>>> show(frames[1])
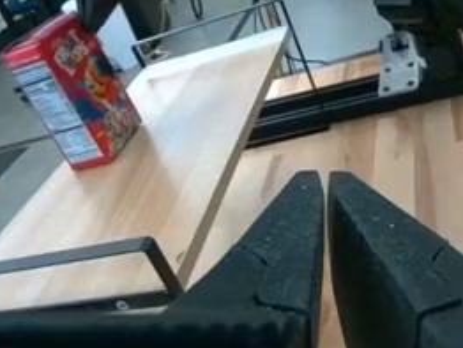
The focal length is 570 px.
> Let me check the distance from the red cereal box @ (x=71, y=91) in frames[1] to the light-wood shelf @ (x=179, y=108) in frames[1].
4.4 in
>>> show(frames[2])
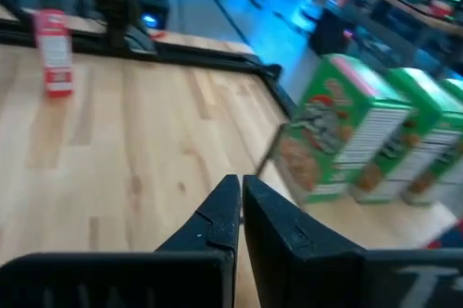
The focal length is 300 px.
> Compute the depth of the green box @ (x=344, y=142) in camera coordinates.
9.4 in
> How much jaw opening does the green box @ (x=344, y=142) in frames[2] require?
3.1 in
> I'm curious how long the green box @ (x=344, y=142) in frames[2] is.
5.2 in
